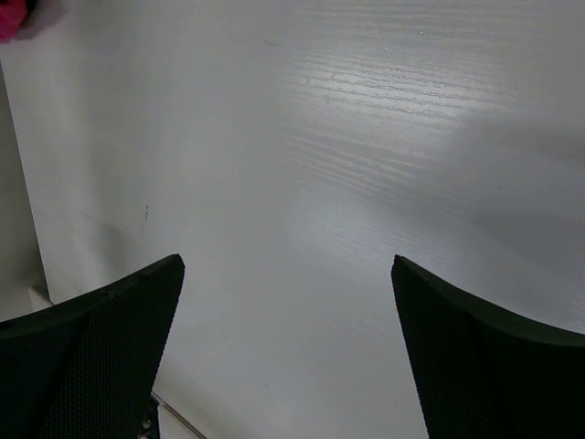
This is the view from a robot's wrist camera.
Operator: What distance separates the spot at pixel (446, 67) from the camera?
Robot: In camera coordinates, the spot at pixel (446, 67) has a depth of 0.193m.
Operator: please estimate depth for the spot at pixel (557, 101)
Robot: The image puts the spot at pixel (557, 101) at a depth of 0.170m.
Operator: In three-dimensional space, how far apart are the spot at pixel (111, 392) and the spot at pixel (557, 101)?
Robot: The 3D distance between the spot at pixel (111, 392) and the spot at pixel (557, 101) comes to 0.215m.
